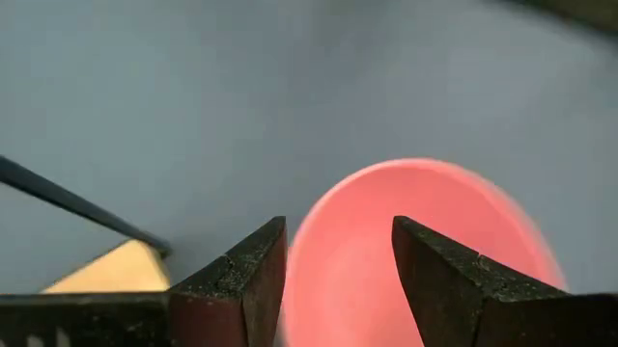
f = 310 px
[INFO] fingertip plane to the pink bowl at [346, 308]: 3 inches
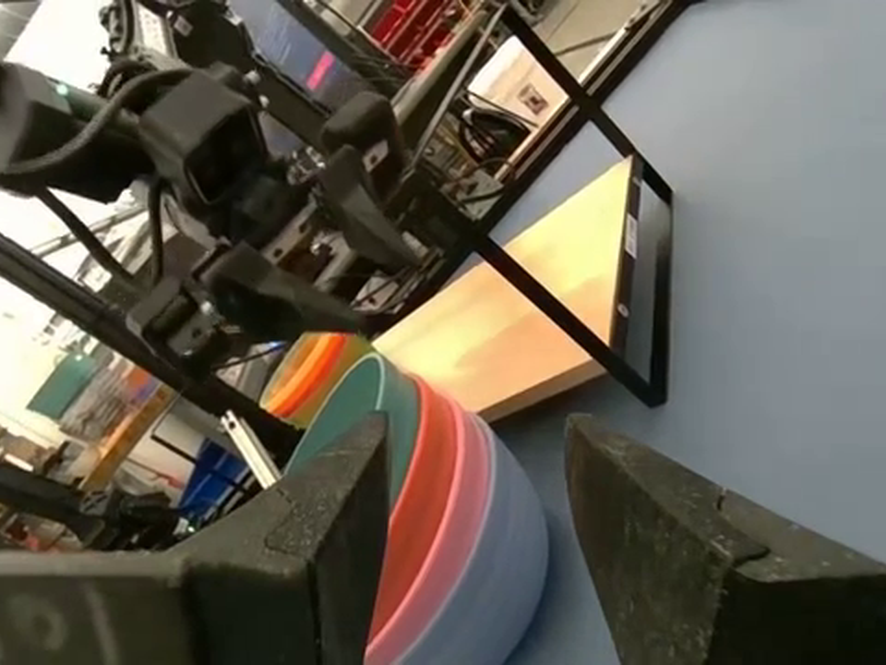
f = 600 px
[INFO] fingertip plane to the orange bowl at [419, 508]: 4 inches
